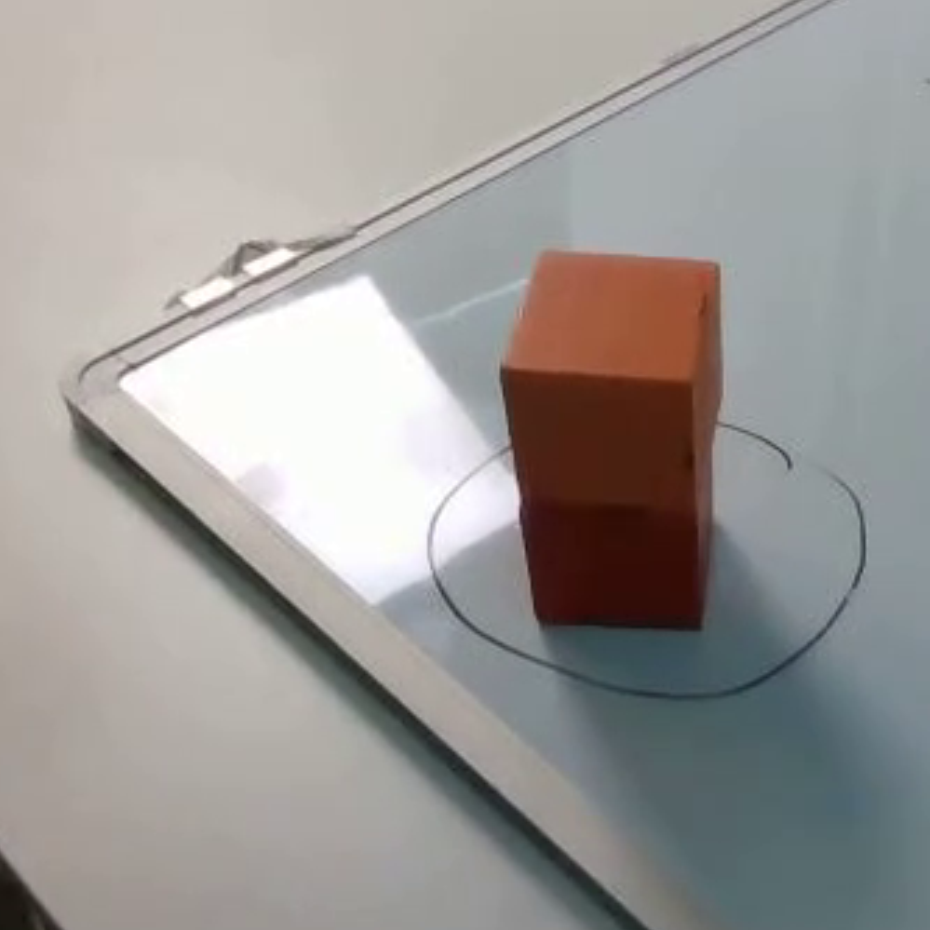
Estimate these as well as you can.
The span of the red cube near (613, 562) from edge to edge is 5.4 cm.
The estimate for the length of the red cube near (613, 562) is 10.7 cm.
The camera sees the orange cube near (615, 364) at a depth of 43.2 cm.
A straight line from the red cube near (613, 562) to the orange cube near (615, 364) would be 6.9 cm long.
